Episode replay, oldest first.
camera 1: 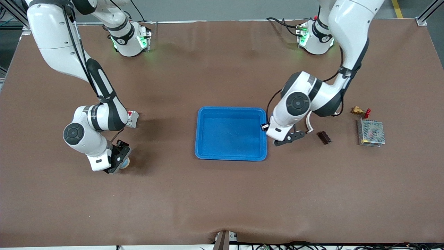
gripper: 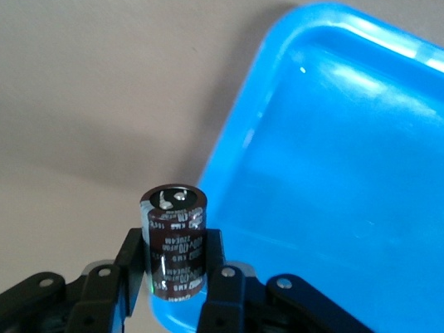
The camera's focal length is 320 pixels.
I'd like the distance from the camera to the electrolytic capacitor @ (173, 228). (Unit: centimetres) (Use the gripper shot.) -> 13.7 centimetres.
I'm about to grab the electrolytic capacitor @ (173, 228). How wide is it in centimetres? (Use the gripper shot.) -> 2.7 centimetres.
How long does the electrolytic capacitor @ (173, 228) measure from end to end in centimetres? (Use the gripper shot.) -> 5.3 centimetres.
